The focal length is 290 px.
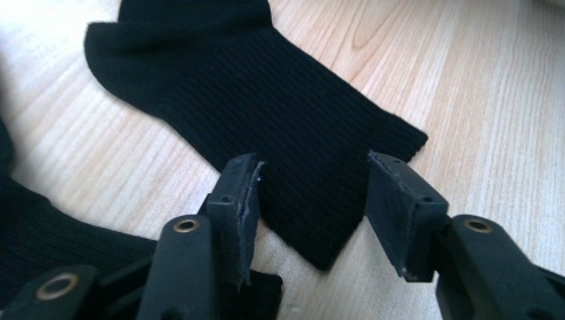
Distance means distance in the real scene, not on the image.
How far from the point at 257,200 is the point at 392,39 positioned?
0.417 ft

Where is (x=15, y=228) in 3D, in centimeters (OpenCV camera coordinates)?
(-8.1, 2.1, 8.7)

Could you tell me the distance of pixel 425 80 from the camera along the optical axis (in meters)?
0.15

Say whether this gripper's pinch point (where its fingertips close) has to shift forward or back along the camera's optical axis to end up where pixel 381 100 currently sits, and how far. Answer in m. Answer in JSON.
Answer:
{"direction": "forward", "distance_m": 0.027}

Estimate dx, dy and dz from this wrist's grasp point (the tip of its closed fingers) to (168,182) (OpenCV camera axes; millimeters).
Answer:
(-56, 1, 3)

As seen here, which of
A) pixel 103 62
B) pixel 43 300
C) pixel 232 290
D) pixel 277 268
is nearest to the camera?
pixel 43 300

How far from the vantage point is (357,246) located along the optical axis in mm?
104

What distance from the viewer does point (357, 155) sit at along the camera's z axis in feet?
0.35

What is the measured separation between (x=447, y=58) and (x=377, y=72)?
0.139 ft

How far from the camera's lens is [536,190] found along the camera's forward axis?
123mm

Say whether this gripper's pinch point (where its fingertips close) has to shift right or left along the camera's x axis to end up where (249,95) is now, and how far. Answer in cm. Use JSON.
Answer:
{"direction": "left", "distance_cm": 2.4}

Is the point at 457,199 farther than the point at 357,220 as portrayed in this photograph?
Yes

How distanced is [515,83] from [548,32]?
5.3 centimetres

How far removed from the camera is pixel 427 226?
2.69 inches

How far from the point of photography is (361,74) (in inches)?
5.84

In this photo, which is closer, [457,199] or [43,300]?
[43,300]

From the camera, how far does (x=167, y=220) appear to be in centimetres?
10.9

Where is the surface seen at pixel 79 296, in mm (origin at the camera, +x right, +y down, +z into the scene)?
(-36, 24, 51)

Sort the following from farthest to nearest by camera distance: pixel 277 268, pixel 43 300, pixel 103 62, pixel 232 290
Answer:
1. pixel 103 62
2. pixel 277 268
3. pixel 232 290
4. pixel 43 300

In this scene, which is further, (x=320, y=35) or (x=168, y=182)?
(x=320, y=35)

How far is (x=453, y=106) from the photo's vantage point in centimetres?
14.1

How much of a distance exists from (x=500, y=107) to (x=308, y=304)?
0.13 m

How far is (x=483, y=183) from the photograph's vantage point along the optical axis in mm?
123

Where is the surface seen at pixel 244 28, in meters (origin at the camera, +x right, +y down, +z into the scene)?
(-0.020, -0.069, 0.152)

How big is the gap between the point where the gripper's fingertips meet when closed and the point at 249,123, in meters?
0.03

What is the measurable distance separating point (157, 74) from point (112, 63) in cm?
2.2

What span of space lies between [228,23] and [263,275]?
123 mm
